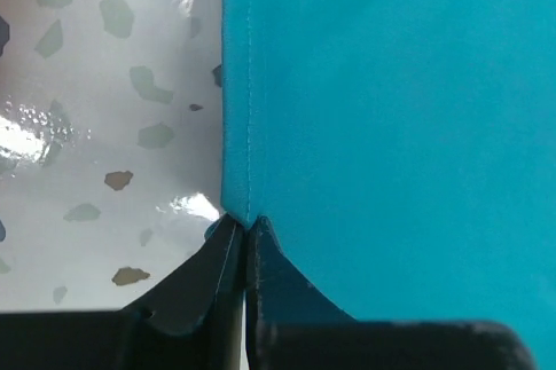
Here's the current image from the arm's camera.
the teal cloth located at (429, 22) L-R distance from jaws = Right by 78 mm.
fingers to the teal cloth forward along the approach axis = 91 mm.
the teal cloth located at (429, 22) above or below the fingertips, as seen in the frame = Above.
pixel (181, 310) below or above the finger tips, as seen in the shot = Below.
